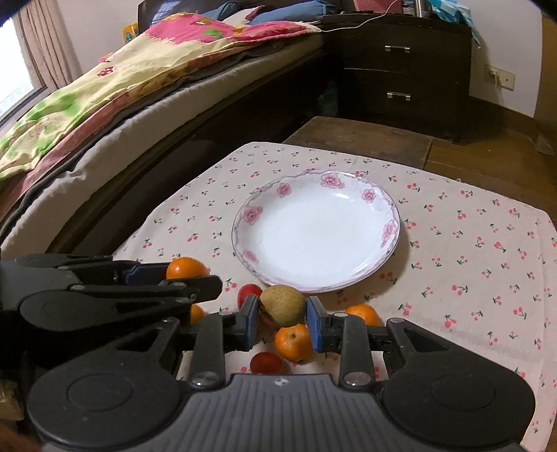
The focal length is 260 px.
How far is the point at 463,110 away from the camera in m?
0.695

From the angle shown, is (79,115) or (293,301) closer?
(293,301)

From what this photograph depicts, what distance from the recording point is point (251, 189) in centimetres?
39.4

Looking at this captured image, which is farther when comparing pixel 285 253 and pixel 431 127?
pixel 431 127

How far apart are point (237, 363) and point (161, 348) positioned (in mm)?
174

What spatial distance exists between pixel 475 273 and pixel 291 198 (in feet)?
0.803

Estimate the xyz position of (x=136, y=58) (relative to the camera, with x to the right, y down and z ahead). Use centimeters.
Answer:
(-41.9, -53.1, 52.0)

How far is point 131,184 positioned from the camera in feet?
1.230

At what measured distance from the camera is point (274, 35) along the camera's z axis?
56.6cm

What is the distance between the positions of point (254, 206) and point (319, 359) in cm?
19.5

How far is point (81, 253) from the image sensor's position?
1.019 ft

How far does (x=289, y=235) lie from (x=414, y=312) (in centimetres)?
16.4

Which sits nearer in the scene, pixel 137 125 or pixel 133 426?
pixel 133 426

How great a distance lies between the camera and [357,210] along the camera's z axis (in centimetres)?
30.6

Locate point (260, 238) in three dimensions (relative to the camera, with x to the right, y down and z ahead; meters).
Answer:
(-0.025, -0.004, 0.304)

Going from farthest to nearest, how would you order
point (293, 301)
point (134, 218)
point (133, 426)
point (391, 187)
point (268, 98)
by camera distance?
point (268, 98), point (134, 218), point (391, 187), point (293, 301), point (133, 426)

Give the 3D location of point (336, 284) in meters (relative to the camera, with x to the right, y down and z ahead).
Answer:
(0.048, 0.038, 0.221)

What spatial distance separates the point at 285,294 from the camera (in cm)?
13.8

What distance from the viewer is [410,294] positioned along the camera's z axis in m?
0.229

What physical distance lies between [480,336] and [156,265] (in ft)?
0.960

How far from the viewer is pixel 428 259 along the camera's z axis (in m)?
0.250

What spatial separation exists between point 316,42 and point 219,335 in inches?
40.25

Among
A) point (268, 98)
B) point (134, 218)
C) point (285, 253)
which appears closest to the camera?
point (285, 253)
